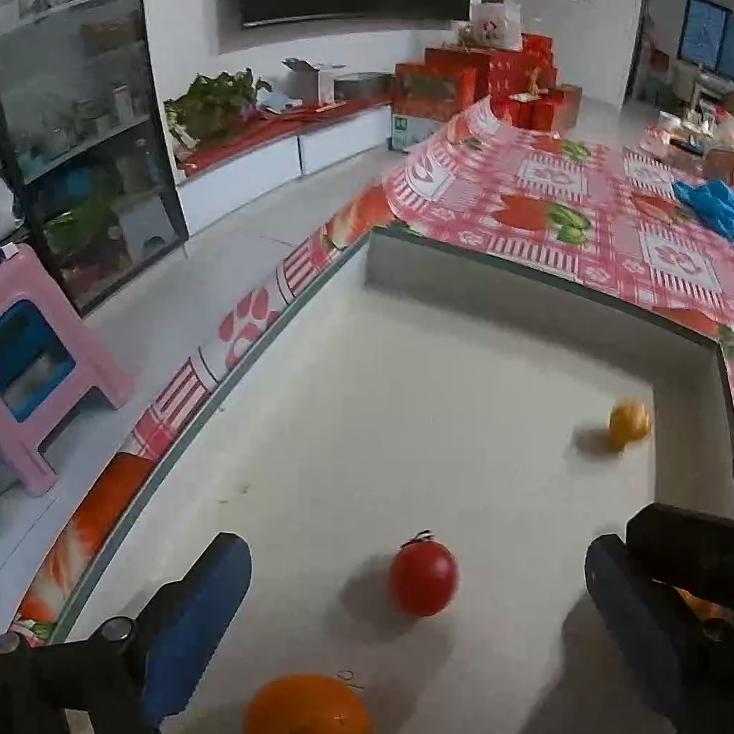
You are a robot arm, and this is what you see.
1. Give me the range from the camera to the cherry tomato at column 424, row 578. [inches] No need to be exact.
5 inches
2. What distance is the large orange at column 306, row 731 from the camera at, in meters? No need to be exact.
0.09 meters
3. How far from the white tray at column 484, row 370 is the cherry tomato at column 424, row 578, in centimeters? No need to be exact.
12 centimeters
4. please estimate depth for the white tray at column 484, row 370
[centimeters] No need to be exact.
22 centimeters
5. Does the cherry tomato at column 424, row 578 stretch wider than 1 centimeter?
yes
